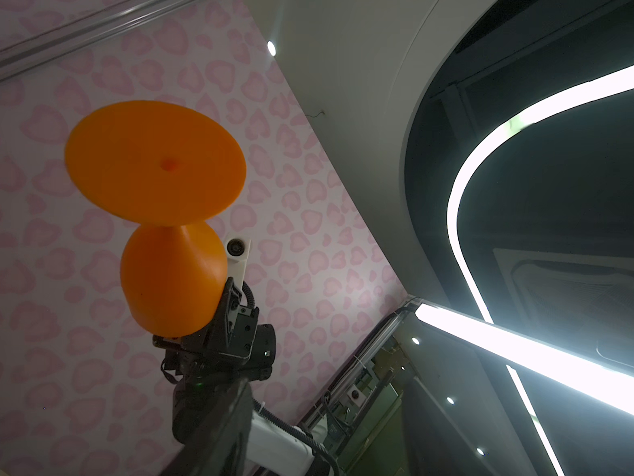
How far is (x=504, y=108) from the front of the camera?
1.821 metres

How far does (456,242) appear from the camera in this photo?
2229 mm

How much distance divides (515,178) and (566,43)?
718 mm

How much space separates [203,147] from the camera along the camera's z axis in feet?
0.474

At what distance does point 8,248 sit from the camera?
0.550m

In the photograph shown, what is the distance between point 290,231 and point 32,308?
1.874ft

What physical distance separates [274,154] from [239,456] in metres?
0.741

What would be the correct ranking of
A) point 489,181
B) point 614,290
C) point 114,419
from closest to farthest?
point 114,419 → point 614,290 → point 489,181

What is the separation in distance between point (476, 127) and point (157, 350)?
7.677ft

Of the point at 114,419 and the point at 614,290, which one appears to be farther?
the point at 614,290

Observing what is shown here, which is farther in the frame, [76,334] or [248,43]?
[248,43]

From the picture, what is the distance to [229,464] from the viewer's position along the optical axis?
3.02 inches

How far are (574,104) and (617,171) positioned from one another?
58.9cm

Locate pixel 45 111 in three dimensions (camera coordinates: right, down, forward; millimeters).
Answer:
(-540, -236, 558)

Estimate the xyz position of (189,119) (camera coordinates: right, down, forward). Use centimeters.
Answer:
(-6.8, -5.9, 14.7)

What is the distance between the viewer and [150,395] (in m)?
0.664

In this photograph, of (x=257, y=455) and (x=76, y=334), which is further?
(x=76, y=334)

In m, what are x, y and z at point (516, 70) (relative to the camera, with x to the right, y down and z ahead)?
(1.244, -0.977, 1.657)

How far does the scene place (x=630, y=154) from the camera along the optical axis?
1353 mm

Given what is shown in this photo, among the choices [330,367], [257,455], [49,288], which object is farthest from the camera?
[330,367]

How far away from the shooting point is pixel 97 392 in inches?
24.41

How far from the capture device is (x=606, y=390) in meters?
0.446

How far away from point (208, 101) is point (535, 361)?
0.921 meters
